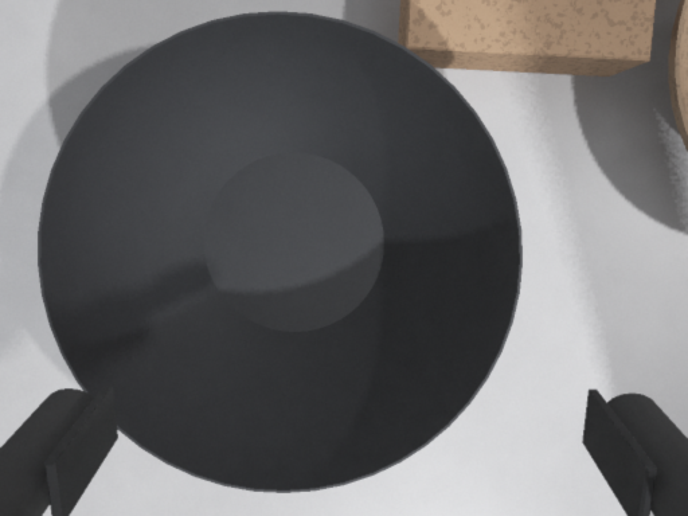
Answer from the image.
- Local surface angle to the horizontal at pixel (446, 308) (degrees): 55°
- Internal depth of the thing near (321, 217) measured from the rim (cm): 7.2 cm
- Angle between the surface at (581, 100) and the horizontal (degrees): 0°
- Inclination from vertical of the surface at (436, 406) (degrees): 15°
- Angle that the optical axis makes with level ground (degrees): 83°
